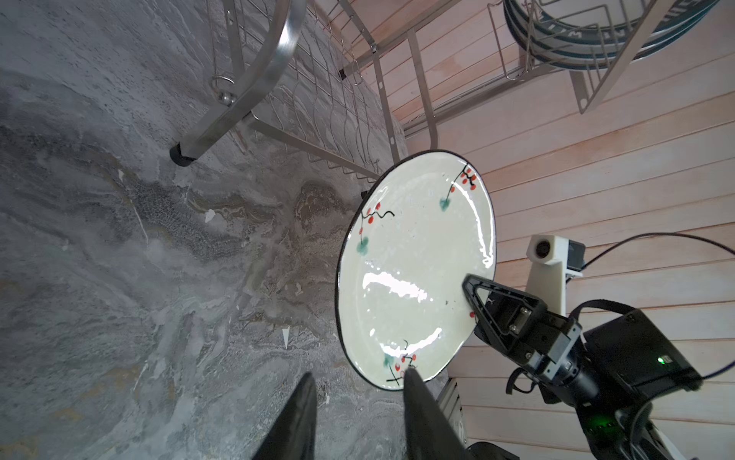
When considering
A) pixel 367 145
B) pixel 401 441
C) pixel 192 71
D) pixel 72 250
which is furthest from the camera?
pixel 367 145

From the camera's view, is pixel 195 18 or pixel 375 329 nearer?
pixel 375 329

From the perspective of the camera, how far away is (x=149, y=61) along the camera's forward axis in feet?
0.685

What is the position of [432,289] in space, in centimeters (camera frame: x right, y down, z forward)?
(7.0, 4.8, 25.0)

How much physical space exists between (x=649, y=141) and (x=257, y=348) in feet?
2.888

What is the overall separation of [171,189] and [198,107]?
83mm

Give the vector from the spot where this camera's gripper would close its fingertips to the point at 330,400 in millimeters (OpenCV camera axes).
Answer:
(-35, 127, 208)

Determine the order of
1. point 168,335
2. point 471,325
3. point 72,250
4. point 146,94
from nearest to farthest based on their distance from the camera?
point 72,250, point 168,335, point 146,94, point 471,325

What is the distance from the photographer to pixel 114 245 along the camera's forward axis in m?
0.167

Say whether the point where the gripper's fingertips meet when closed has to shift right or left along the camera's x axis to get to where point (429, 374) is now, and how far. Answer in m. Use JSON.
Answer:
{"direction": "right", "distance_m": 0.067}

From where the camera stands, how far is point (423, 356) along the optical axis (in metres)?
0.245

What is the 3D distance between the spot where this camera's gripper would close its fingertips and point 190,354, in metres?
0.160

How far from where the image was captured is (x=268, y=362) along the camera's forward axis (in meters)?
0.244

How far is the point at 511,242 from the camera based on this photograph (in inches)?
27.81

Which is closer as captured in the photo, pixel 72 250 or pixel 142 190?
pixel 72 250

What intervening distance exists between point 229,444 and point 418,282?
0.194m

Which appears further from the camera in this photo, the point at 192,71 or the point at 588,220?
the point at 588,220

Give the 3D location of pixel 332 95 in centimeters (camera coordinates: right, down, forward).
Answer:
(-5.0, -23.4, 45.6)

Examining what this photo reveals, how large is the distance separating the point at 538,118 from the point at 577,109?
81mm

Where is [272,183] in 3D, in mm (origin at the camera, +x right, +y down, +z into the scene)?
(-100, -57, 294)

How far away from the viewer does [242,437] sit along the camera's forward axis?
0.209 meters

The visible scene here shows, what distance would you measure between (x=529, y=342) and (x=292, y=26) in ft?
1.049

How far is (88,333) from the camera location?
149 millimetres

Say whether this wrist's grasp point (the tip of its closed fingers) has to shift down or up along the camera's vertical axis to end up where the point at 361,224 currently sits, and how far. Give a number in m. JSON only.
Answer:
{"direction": "up", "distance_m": 0.059}

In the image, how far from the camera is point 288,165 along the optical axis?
323 mm

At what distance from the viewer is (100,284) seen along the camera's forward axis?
15.7 centimetres

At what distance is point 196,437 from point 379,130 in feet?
1.995
